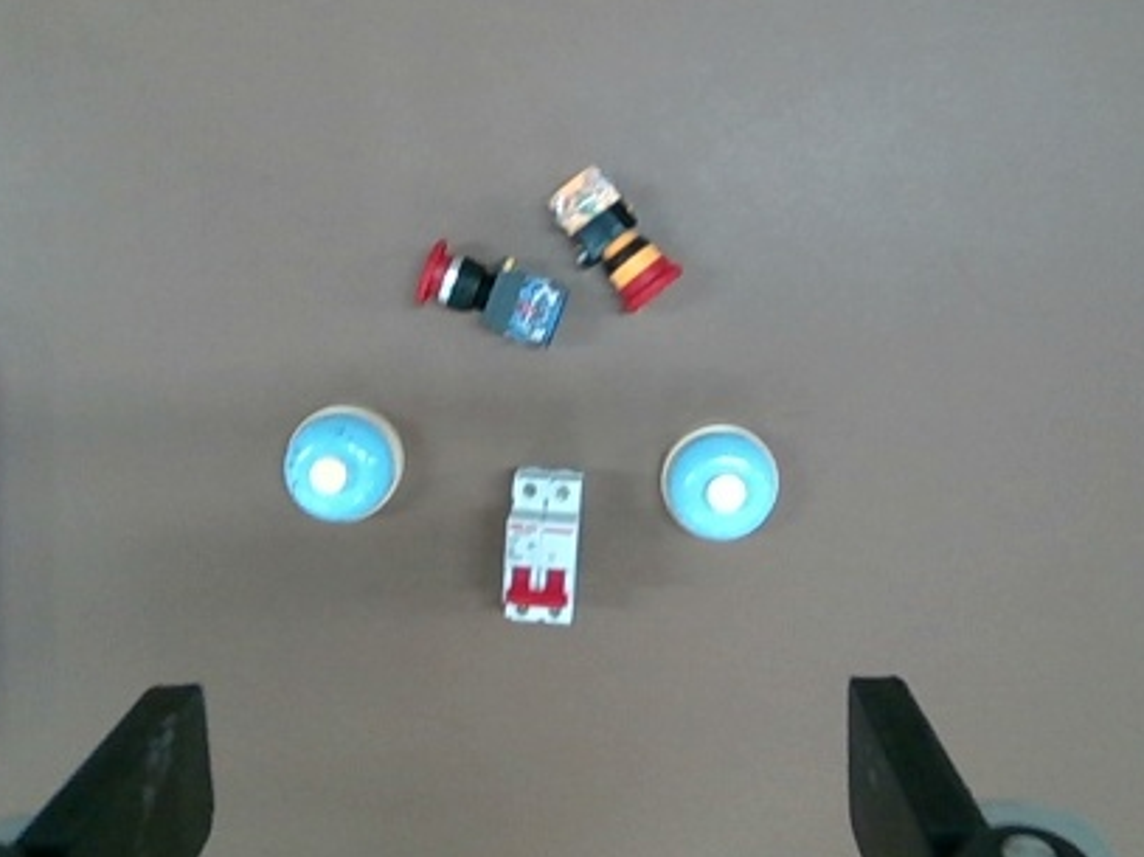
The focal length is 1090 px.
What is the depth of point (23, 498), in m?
0.621
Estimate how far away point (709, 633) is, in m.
0.616
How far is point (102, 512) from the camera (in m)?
0.620
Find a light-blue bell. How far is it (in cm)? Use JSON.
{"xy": [347, 456], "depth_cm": 57.4}
